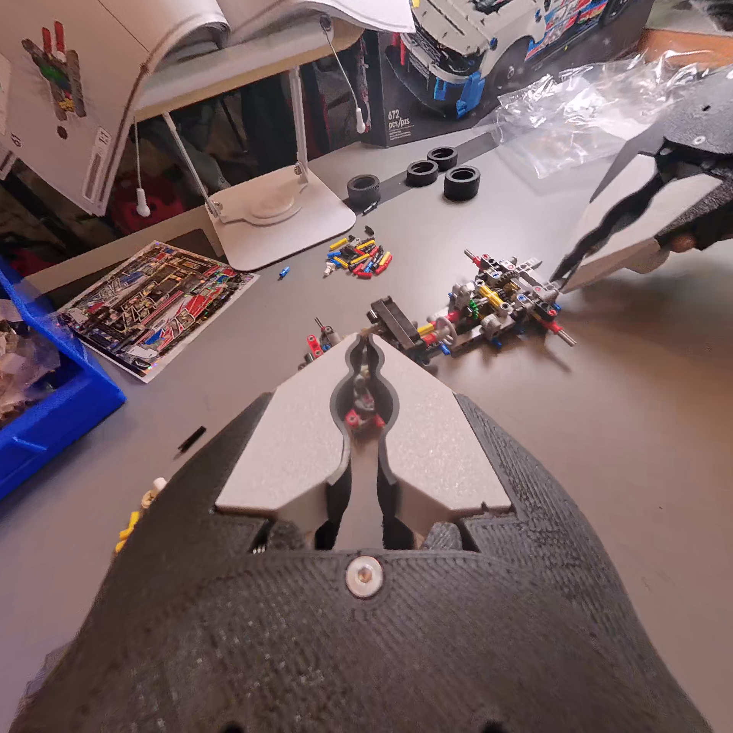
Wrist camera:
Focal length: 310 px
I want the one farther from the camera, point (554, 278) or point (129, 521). point (554, 278)
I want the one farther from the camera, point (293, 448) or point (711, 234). point (711, 234)
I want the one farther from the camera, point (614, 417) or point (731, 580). point (614, 417)
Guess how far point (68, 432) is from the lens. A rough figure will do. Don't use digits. twenty-five centimetres
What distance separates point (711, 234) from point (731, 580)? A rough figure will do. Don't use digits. twenty-one centimetres
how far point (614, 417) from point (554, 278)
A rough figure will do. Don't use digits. twelve centimetres
